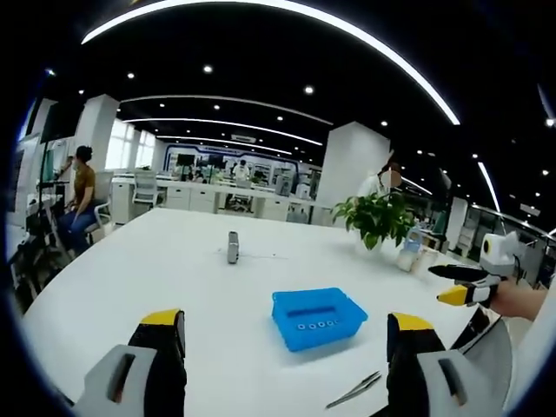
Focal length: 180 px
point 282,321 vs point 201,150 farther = point 201,150
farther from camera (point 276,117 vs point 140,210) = point 276,117
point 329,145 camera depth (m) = 3.6
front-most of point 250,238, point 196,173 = point 250,238
